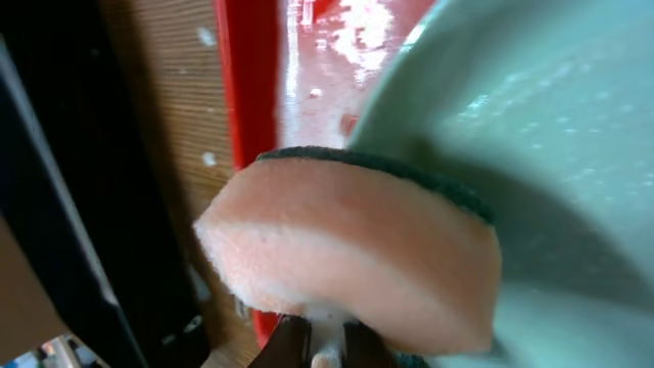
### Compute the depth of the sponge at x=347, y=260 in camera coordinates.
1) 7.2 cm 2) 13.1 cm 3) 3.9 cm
1)

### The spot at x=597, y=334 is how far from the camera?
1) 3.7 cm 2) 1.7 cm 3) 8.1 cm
3)

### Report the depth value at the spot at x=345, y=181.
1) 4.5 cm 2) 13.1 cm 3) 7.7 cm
3)

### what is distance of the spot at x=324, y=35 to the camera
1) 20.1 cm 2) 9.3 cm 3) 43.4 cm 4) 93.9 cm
2)

